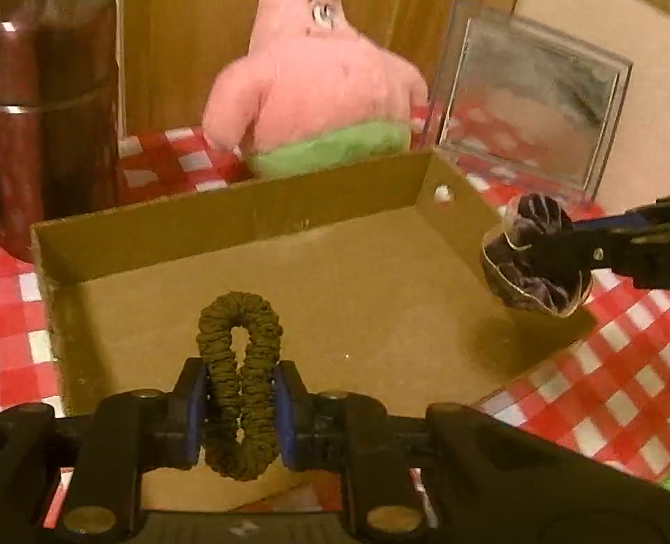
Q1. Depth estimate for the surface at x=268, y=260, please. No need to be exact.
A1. approx. 0.39m

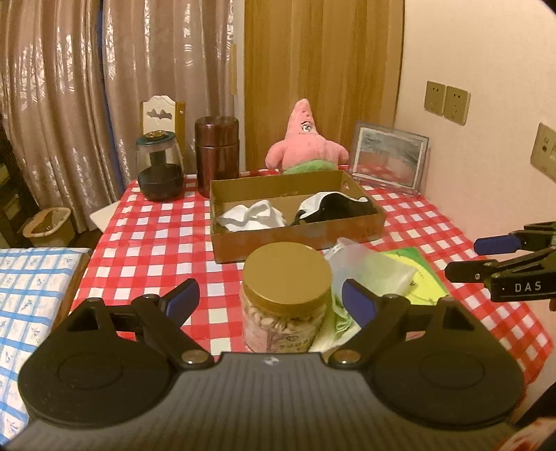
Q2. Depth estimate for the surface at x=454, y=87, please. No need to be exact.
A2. approx. 0.47m

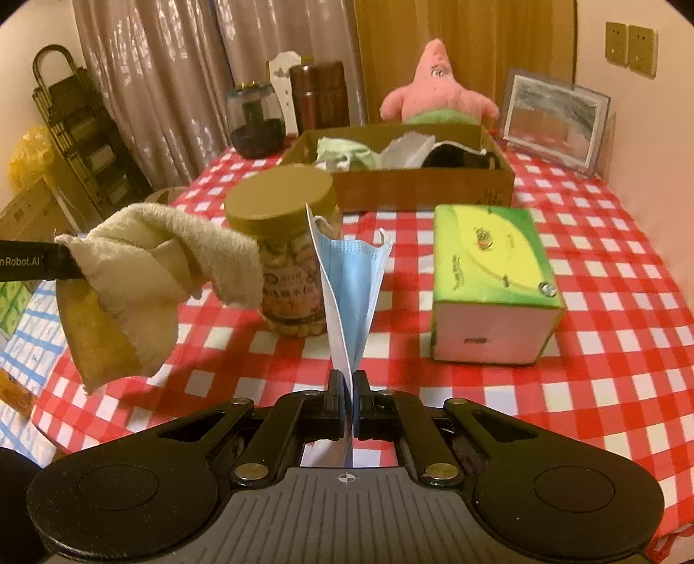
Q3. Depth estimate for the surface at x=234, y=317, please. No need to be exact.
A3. approx. 0.34m

